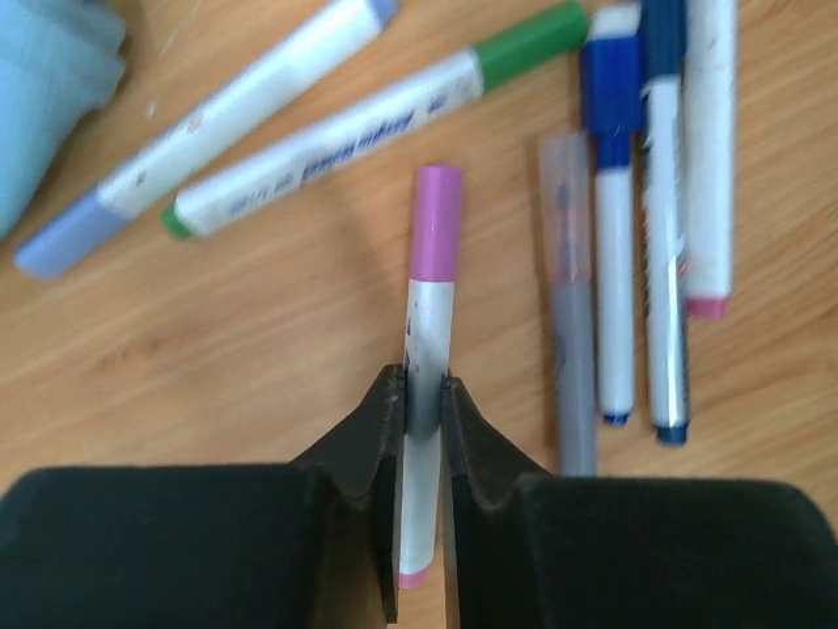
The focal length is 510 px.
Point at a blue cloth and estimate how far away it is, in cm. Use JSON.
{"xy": [46, 93], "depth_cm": 11.7}
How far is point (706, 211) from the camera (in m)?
0.134
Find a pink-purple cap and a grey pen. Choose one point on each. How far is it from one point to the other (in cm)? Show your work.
Pink-purple cap: at (434, 223), depth ≈ 13.3 cm
Grey pen: at (568, 315), depth ≈ 14.2 cm
Difference across the image ≈ 4.4 cm
Depth difference = 14.2 − 13.3 = 0.9 cm
Total distance = √(difference across the image² + depth difference²) = √(4.4² + 0.9²) = 4.5 cm
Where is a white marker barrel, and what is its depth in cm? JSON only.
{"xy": [428, 320], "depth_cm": 13.7}
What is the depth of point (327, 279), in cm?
14.8
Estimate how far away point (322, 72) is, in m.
0.133
